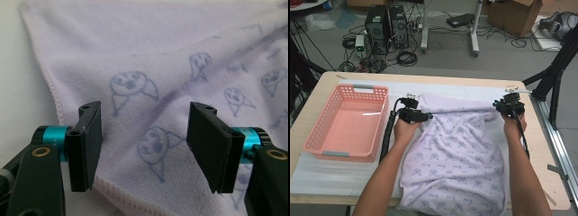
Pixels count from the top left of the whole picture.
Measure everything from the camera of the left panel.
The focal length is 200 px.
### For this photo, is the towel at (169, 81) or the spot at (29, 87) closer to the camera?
spot at (29, 87)

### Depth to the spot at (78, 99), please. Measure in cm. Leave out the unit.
10.4

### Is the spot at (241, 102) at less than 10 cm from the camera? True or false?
false

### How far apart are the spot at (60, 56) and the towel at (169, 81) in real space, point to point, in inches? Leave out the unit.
2.9

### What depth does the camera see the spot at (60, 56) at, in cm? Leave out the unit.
11.7

